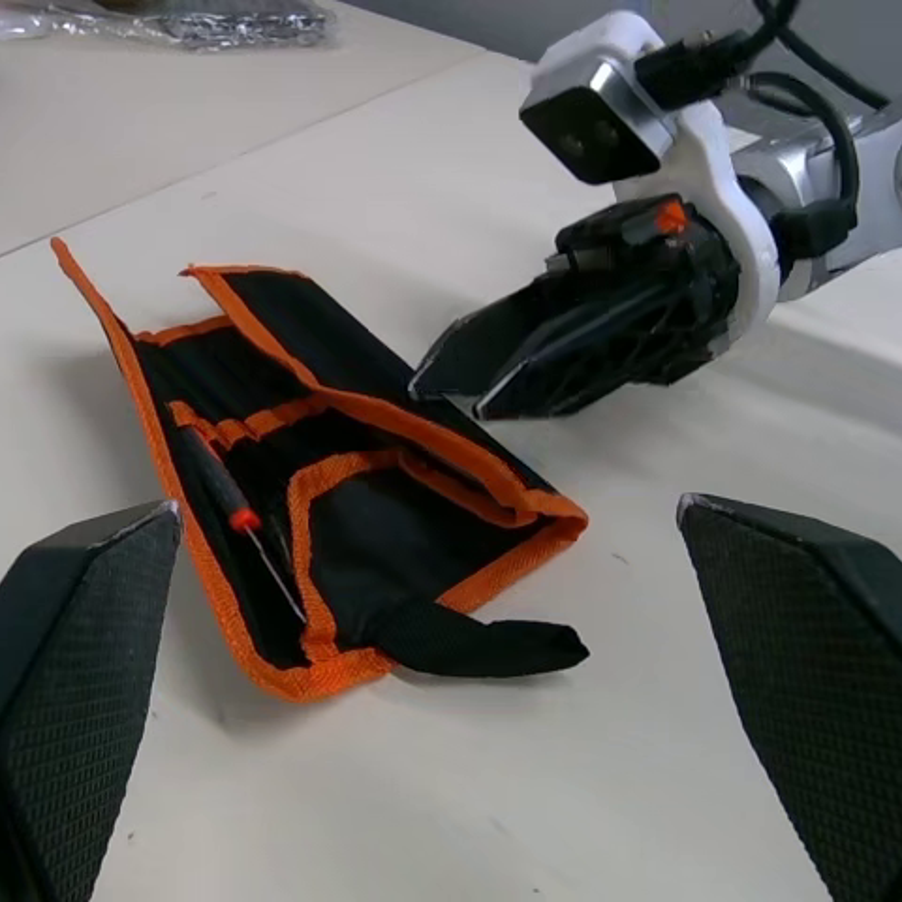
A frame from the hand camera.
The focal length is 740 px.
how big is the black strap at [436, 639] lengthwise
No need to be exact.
approximately 0.06 m
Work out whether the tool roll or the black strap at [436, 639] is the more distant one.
the tool roll
